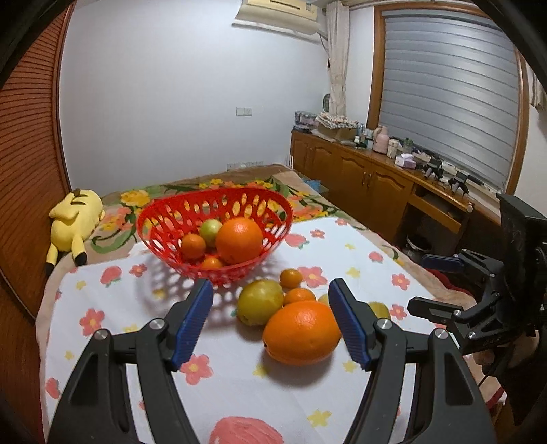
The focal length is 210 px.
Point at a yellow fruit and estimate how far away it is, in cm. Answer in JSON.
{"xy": [261, 298], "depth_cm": 23.9}
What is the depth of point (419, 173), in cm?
119.6
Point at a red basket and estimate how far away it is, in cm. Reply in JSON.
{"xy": [171, 221], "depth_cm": 35.6}
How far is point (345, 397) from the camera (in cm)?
17.6
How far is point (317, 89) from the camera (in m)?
2.060
